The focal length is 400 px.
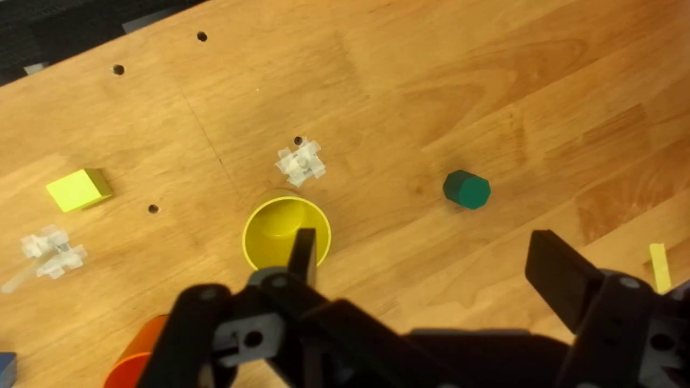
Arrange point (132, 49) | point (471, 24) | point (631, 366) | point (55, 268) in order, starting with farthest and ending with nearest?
point (471, 24) > point (55, 268) > point (132, 49) > point (631, 366)

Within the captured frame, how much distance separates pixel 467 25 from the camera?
1.412 feet

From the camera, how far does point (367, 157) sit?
436 millimetres

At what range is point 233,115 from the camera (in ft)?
1.288

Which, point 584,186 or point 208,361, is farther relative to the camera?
point 584,186

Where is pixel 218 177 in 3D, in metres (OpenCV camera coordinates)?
(-0.131, -0.019, 0.403)

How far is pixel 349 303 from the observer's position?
3.82 inches

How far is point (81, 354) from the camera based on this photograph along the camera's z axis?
409 millimetres

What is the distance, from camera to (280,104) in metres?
0.401

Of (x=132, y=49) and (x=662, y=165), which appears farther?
(x=662, y=165)

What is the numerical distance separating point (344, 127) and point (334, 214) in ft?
0.318

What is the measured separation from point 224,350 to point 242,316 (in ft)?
0.034

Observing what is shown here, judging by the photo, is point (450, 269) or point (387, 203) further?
point (450, 269)

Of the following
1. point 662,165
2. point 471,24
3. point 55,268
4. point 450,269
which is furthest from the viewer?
point 662,165

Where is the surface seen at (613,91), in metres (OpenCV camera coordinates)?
(0.333, -0.131, 0.494)

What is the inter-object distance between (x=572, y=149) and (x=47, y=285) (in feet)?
1.986

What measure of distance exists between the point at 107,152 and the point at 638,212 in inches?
25.94

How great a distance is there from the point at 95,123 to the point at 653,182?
0.679m

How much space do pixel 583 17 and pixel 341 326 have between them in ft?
1.714

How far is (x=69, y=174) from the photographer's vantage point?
369 millimetres

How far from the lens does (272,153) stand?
41.1cm

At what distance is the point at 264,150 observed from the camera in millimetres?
408

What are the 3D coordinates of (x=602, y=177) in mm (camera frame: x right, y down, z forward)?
(338, -25, 521)
